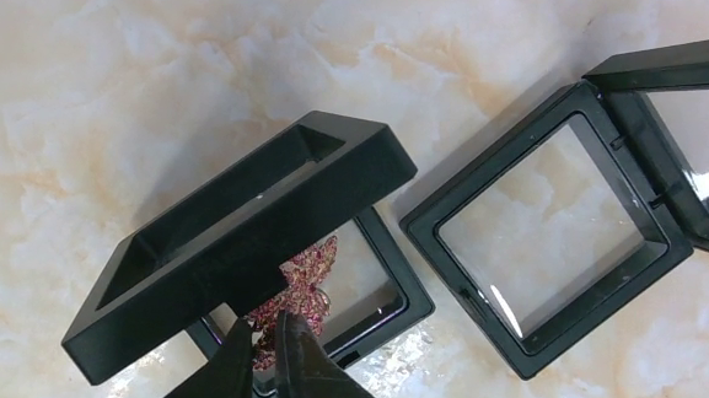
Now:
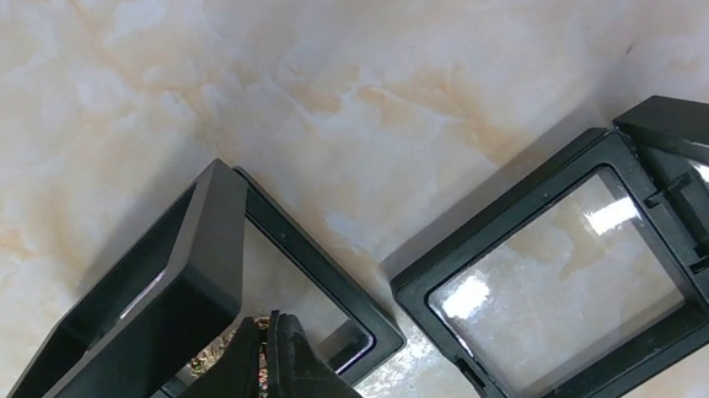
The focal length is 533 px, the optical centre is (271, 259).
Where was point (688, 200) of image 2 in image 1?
[644, 145]
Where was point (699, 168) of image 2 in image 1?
[651, 111]
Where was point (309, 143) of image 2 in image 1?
[330, 92]
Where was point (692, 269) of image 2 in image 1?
[650, 205]
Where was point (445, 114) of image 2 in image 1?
[445, 71]
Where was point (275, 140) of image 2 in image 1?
[301, 89]
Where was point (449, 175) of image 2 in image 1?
[449, 124]
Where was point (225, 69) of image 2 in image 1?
[259, 24]
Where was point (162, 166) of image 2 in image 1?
[198, 110]
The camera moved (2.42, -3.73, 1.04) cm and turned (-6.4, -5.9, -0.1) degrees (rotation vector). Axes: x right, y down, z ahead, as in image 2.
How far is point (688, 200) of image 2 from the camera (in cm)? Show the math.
In image 1: (644, 145)
Lens distortion: small
Corrected for the turn = (644, 145) rotated by (6.4, 5.9, 0.1) degrees = (747, 69)
Parallax in y = 69 - 200 = -131 px
Pixels from centre = 69 - 259 = -190 px
Depth = (focal length · move down - pixels from centre · move ahead) / parallax = (533 · (-3.73) - (-190) · 1.04) / (-131) = (-1988.09 - (-197.6)) / (-131) = -1790.49 / (-131) = 13.7 cm
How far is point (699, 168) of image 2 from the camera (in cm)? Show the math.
In image 1: (651, 111)
Lens distortion: small
Corrected for the turn = (651, 111) rotated by (6.4, 5.9, 0.1) degrees = (760, 29)
Parallax in y = 29 - 168 = -139 px
Pixels from centre = 29 - 259 = -230 px
Depth = (focal length · move down - pixels from centre · move ahead) / parallax = (533 · (-3.73) - (-230) · 1.04) / (-139) = (-1988.09 - (-239.2)) / (-139) = -1748.89 / (-139) = 12.6 cm
